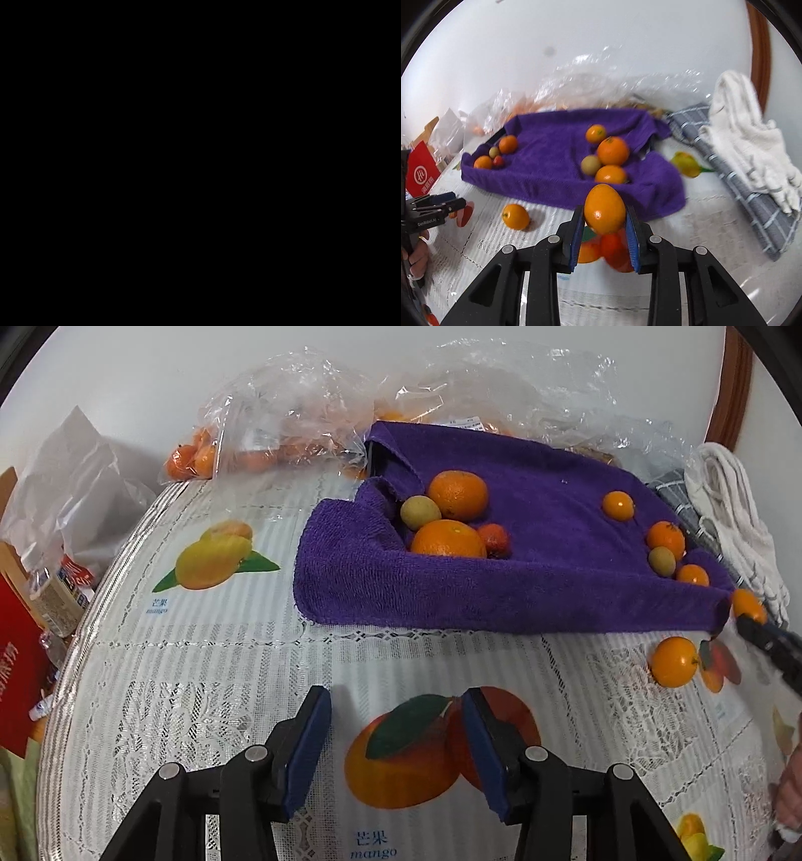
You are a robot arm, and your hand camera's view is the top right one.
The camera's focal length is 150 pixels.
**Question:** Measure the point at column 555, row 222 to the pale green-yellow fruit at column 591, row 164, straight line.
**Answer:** 8.3 centimetres

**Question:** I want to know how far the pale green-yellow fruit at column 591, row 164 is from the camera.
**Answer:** 19.4 centimetres

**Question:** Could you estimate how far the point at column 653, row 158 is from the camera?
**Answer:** 17.3 centimetres

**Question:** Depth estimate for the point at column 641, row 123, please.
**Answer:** 27.4 centimetres

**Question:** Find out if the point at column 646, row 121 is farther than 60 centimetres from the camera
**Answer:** no

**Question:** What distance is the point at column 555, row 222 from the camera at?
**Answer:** 16.1 centimetres

